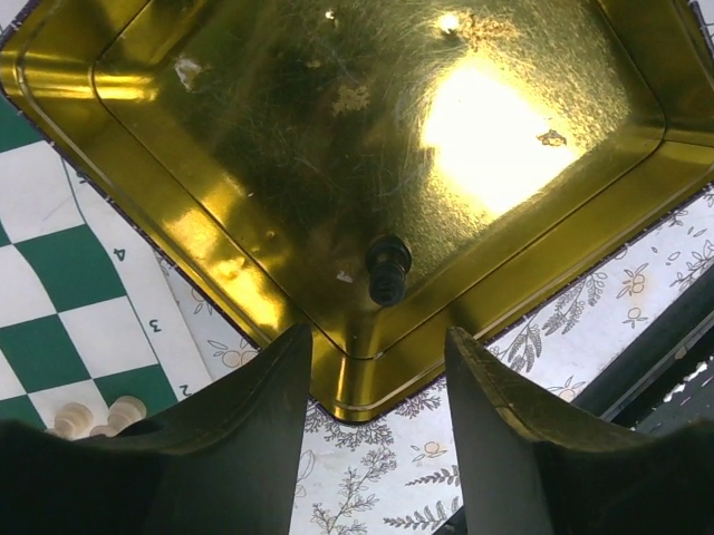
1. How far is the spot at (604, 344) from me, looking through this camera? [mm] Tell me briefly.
Measured from the camera, the spot at (604, 344) is 220 millimeters away.
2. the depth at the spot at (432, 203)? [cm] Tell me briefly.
The z-distance from the camera to the spot at (432, 203) is 20.1 centimeters.
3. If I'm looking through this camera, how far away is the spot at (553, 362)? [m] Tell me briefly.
The camera is separated from the spot at (553, 362) by 0.225 meters.
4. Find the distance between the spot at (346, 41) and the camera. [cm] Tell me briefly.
Seen from the camera, the spot at (346, 41) lies at a depth of 18.3 centimeters.
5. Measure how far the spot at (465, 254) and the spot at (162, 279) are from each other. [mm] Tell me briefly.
As the crow flies, the spot at (465, 254) to the spot at (162, 279) is 138 millimeters.
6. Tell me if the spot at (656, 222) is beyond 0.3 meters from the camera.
No
